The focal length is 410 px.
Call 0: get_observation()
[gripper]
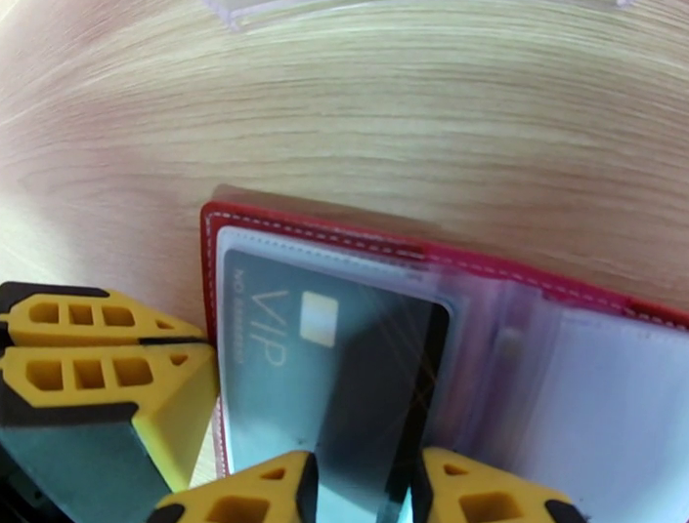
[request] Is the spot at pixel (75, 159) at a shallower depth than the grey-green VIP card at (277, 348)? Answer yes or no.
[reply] no
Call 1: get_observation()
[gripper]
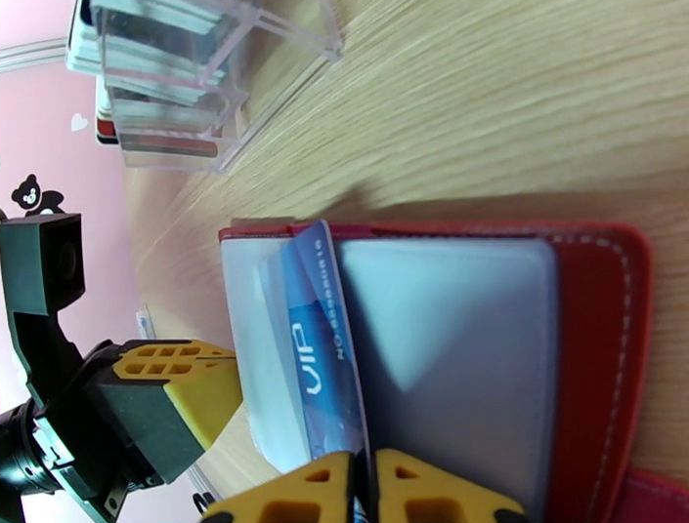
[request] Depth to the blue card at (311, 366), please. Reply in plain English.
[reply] Estimated at 10.4 cm.
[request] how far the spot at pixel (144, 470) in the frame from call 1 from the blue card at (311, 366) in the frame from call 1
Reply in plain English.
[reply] About 13.2 cm.
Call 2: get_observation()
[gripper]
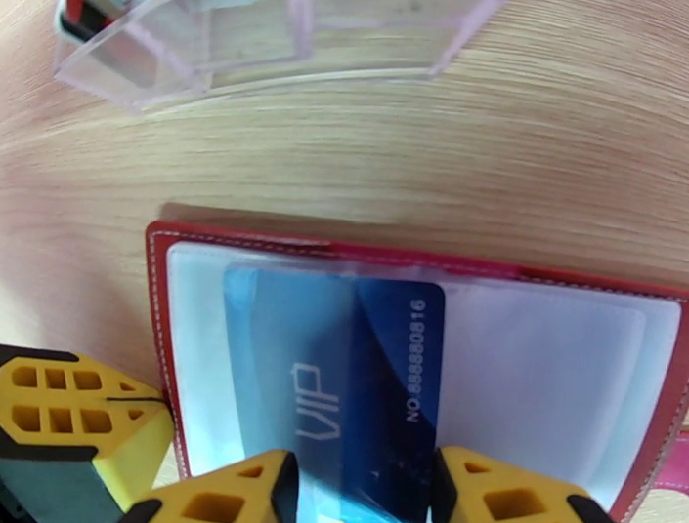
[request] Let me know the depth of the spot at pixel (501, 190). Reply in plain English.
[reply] Looks like 8.6 cm.
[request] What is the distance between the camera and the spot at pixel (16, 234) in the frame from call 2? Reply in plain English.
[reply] About 14.7 cm from the camera.
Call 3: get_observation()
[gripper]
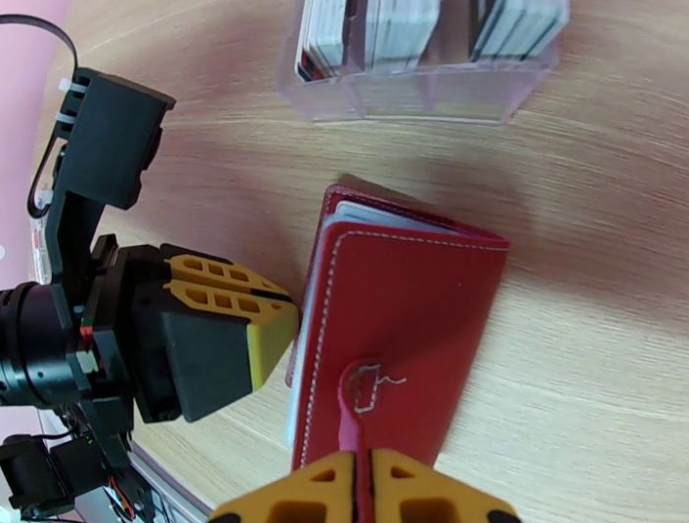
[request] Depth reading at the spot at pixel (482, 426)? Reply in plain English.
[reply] Close to 16.0 cm.
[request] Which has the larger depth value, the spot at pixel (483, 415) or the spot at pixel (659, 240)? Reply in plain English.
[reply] The more distant is the spot at pixel (483, 415).
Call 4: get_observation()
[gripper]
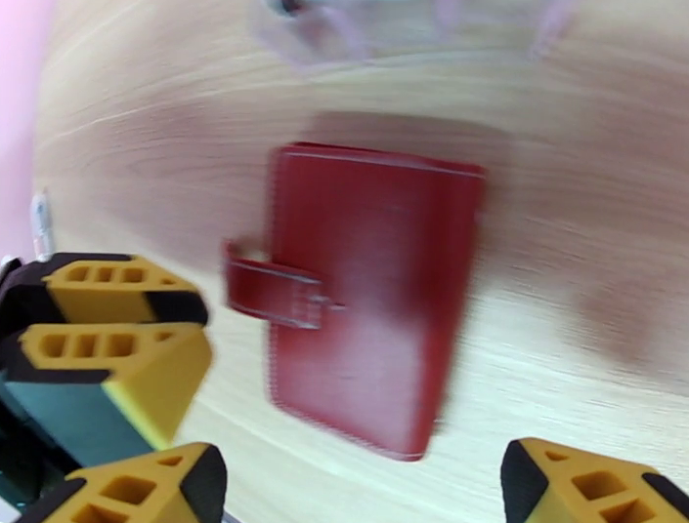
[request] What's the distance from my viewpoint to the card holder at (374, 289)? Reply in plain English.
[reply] Roughly 13.1 cm.
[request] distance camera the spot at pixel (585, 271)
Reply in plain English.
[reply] The spot at pixel (585, 271) sits about 11.0 cm away.
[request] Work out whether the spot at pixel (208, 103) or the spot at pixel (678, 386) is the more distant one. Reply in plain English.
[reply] It's the spot at pixel (208, 103).
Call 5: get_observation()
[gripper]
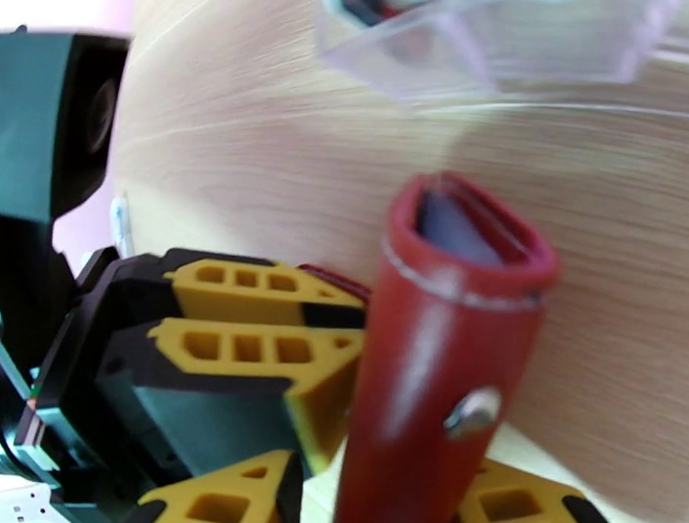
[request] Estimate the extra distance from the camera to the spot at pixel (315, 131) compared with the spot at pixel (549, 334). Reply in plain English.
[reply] The gap is 5.7 cm.
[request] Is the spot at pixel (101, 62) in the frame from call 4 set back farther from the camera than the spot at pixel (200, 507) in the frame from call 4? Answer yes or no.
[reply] yes
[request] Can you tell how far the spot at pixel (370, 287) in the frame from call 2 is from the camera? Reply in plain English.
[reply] I'd say 8.0 cm.
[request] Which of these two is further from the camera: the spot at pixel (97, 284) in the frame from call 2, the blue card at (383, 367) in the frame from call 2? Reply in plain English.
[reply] The spot at pixel (97, 284) in the frame from call 2 sits farther back.
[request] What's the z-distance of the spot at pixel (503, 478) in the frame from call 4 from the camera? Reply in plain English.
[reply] It's roughly 8.8 cm from the lens.
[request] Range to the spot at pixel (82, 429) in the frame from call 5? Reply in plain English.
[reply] That's 7.3 cm.
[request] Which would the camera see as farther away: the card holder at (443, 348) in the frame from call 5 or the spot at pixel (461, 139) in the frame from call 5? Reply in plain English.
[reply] Probably the spot at pixel (461, 139) in the frame from call 5.
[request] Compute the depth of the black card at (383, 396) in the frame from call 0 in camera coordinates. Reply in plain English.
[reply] Its depth is about 8.3 cm.
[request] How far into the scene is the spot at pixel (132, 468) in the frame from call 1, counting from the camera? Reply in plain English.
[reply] Estimated at 16.2 cm.
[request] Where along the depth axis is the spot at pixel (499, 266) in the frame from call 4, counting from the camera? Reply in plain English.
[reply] Approximately 12.5 cm.
